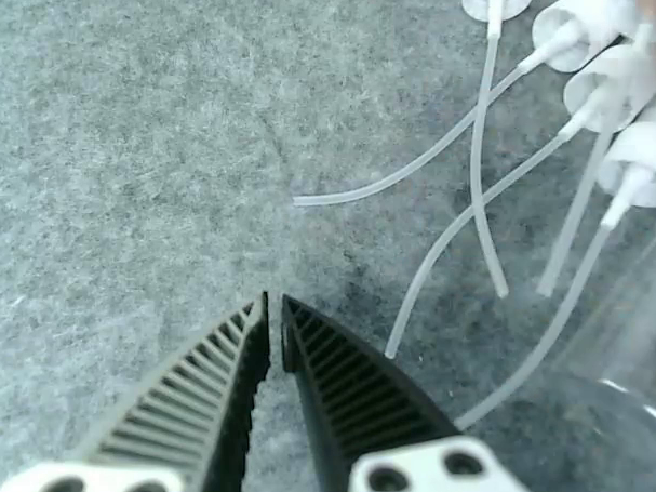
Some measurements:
Is the surface at (319, 18) nearer to the camera than the surface at (626, 25), or the other way round?
=> The surface at (626, 25).
Depth to the surface at (17, 387), please.
=> Around 17.7 cm.
What's the depth to the surface at (15, 383)?
=> Around 17.7 cm.
What distance separates the surface at (626, 25) from the surface at (319, 18)?
=> Around 11.2 cm.
Relative to the camera, is the surface at (175, 17) nearer than the surface at (551, 144)?
=> No.
At what distance from the camera does the surface at (263, 246) appear?
=> Around 17.9 cm.
